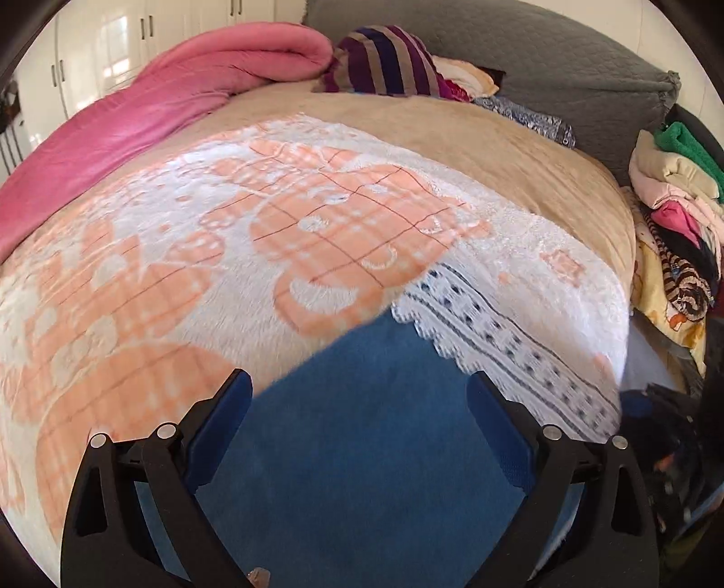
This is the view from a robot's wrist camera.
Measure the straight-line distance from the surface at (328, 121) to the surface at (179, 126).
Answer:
~41.5 cm
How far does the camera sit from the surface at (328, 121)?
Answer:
~47.7 cm
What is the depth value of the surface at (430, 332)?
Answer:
~17.6 cm
